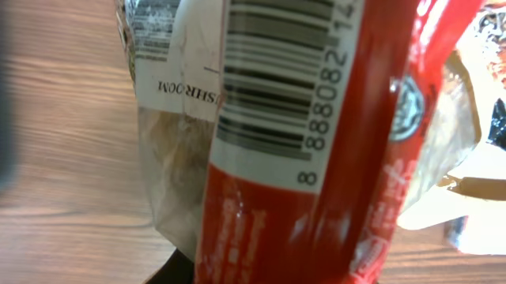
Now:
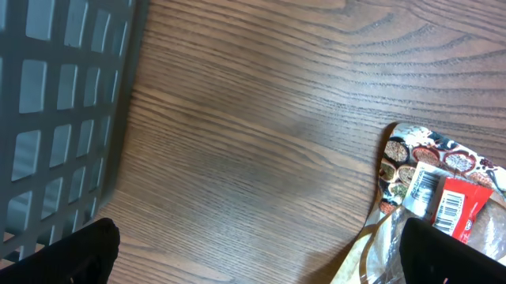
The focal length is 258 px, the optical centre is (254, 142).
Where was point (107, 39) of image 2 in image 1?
out of view
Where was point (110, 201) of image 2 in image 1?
[15, 178]
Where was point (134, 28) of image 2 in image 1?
out of view
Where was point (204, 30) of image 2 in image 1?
out of view
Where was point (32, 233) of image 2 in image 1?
out of view
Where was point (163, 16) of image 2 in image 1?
out of view
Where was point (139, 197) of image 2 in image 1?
[44, 166]
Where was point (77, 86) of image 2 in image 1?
out of view
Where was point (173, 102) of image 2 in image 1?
[51, 67]
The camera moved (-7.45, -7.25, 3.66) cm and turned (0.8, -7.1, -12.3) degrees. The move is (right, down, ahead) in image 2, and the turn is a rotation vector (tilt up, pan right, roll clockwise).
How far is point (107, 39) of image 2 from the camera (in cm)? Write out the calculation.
Match in image 1: out of view, so can't triangulate
Depth by eye ≈ 17.3 cm
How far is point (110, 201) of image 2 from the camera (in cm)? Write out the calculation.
Match in image 1: (15, 178)
Lens distortion: small
Without the rotation = (15, 178) rotated by (-0.8, 7.1, 12.3) degrees = (66, 134)
Disparity in y = 134 − 201 = -67 px
Pixels from centre = 134 − 142 = -8 px
Depth = (focal length × move down − pixels from centre × move ahead) / disparity = (258 × (-7.25) − (-8) × 3.66) / (-67) = (-1870.5 − (-29.28)) / (-67) = -1841.22 / (-67) = 27.5 cm
